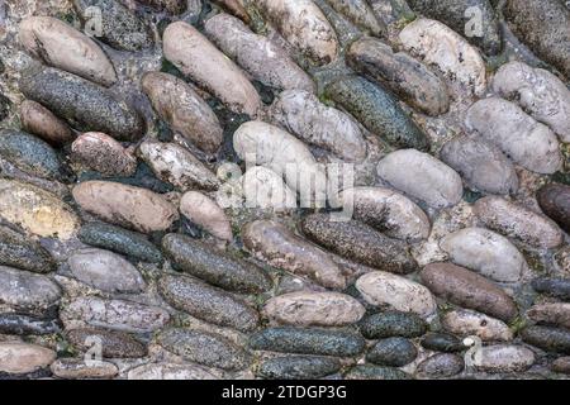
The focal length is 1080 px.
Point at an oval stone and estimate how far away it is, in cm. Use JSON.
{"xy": [126, 205], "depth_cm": 95.0}
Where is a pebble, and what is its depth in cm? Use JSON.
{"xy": [82, 103], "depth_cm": 94.7}
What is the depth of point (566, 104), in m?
0.939
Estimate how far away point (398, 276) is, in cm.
96.3
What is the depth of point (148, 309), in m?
0.967
